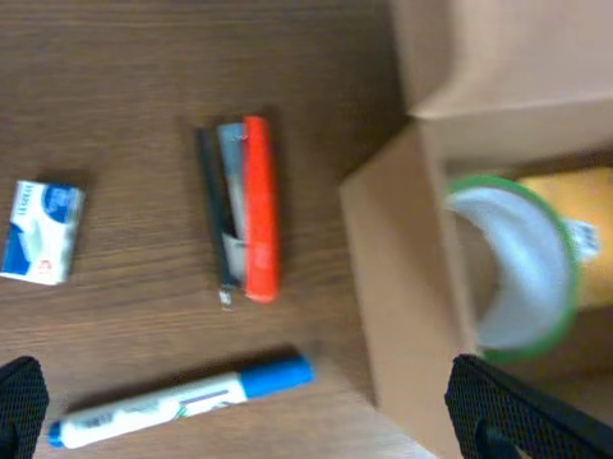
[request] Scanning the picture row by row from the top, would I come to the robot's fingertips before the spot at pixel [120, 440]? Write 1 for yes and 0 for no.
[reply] 1
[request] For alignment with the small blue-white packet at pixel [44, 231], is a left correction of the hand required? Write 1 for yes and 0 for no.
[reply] 1
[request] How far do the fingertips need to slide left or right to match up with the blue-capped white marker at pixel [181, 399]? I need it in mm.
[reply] left by 36 mm
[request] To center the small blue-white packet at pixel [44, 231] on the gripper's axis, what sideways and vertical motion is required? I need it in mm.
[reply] left by 111 mm, down by 25 mm
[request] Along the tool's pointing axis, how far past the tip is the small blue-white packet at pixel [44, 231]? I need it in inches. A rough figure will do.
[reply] 5 in
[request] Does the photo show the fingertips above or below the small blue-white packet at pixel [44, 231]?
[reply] below
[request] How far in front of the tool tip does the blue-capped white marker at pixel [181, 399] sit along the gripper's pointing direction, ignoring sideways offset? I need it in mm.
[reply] 83 mm
